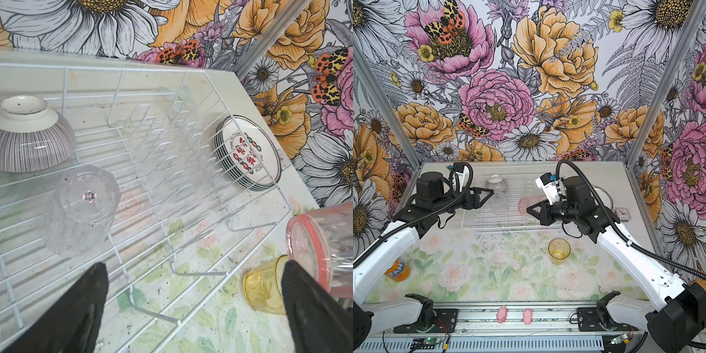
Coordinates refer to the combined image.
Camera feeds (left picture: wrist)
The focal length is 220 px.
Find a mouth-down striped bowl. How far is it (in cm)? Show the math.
Location: (25, 135)
Edges: (27, 172), (30, 95)
Span in the image = √((30 − 27)² + (172 − 95)²) = 77 px
Actual span ≈ 9.6 cm
Distance from the camera = focal length × actual span / span in the image = 220 × 9.6 / 77 = 27.4 cm
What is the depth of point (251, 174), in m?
0.534
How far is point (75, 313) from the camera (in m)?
0.071
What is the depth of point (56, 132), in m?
0.289
